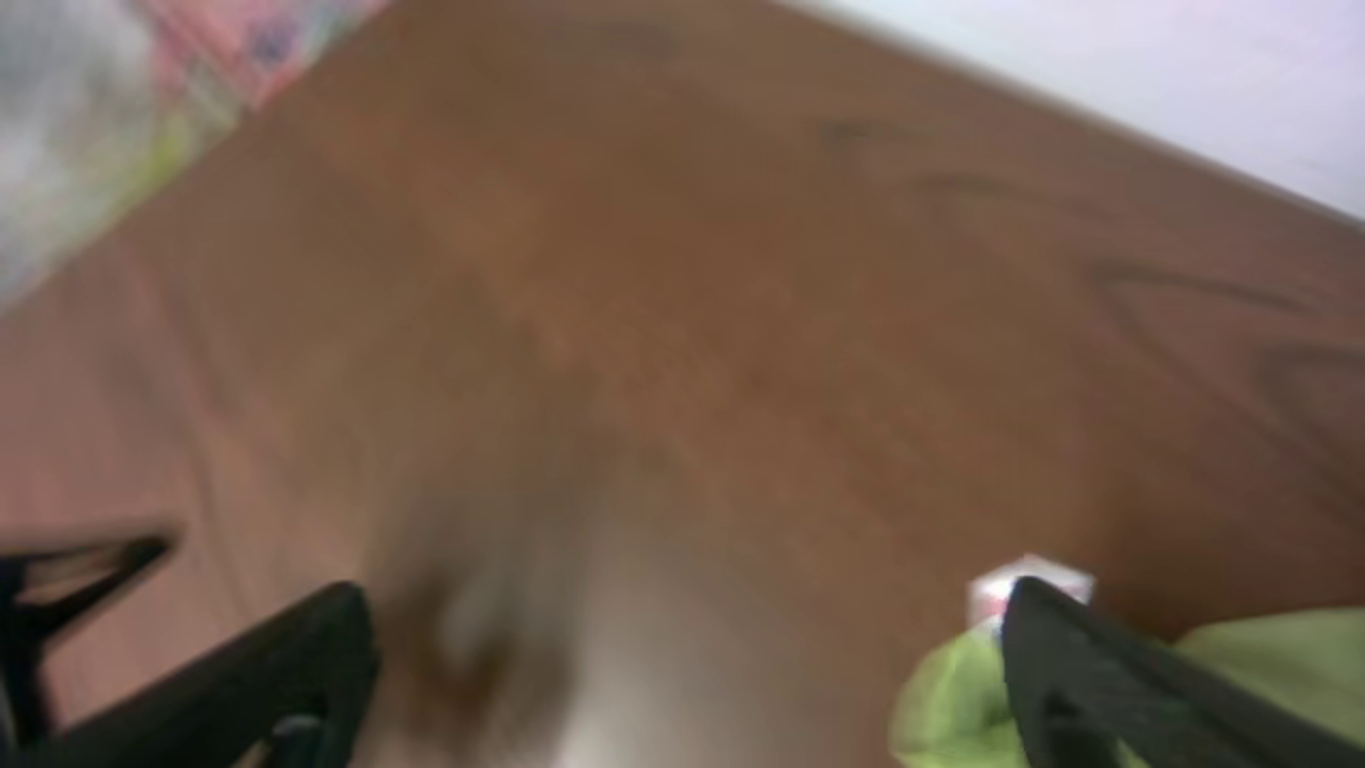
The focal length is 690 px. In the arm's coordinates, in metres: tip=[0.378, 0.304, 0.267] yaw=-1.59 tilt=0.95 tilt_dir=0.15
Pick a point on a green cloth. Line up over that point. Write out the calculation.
Green cloth: pixel (1291, 653)
Going straight down, the gripper lands at: (817, 726)
Offset right in the picture ≈ 0.206 m
Offset up in the picture ≈ 0.026 m
Picture right, in the arm's axes = (cos(yaw), sin(yaw)) = (cos(-1.59), sin(-1.59)) = (-0.019, -1.000)
Picture up, in the arm's axes = (-sin(yaw), cos(yaw)) = (1.000, -0.019)
Move = offset right · picture right + offset up · picture up = 0.206 · (-0.019, -1.000) + 0.026 · (1.000, -0.019) = (0.022, -0.206) m
New position = tip + move = (0.378, 0.304) + (0.022, -0.206) = (0.400, 0.098) m
Length of the move = √(0.022² + (-0.206)²) = 0.207 m
Lined up already (within 0.02 m)? 0.207 ≥ 0.02, so no
